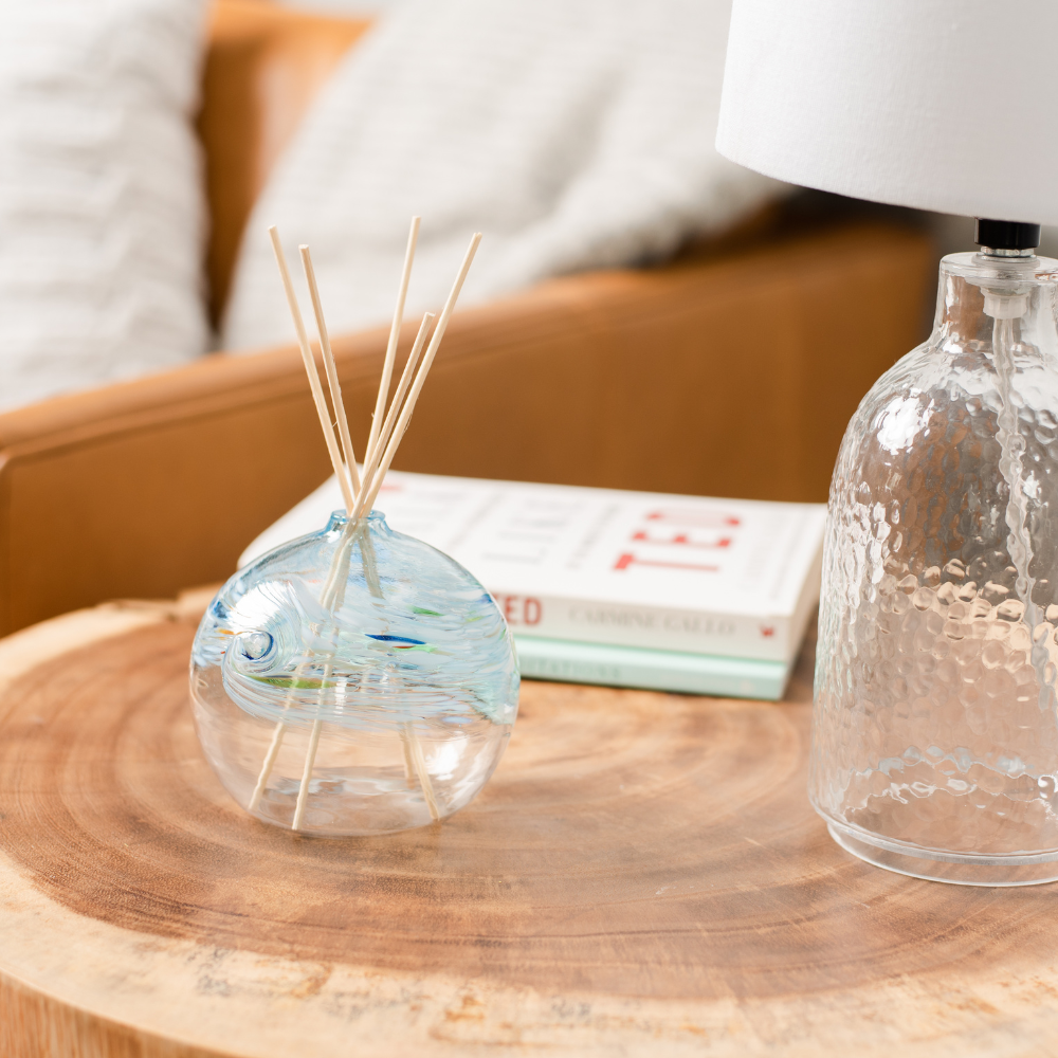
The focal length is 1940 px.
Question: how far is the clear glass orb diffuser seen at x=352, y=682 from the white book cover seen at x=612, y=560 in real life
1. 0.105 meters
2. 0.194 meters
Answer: 2

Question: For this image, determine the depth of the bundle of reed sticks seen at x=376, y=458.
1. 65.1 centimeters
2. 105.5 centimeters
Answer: 1

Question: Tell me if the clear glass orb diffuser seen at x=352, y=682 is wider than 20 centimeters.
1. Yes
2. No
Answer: 2

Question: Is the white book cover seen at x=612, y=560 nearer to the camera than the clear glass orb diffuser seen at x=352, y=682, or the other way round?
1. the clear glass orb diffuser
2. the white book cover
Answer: 1

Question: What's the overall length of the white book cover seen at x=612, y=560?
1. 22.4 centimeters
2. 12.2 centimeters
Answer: 1

